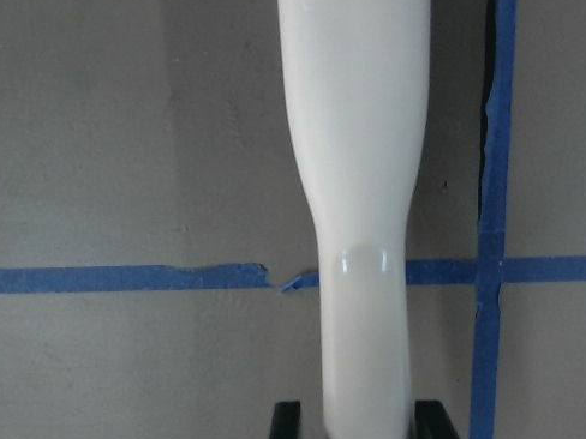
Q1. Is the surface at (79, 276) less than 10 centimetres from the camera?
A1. no

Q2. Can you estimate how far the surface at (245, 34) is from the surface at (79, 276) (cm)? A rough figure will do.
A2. That's roughly 11 centimetres.

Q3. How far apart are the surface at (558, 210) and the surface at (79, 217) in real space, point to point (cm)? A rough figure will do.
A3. My estimate is 17 centimetres.

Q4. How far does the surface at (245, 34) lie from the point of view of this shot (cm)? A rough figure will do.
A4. About 19 centimetres from the camera.

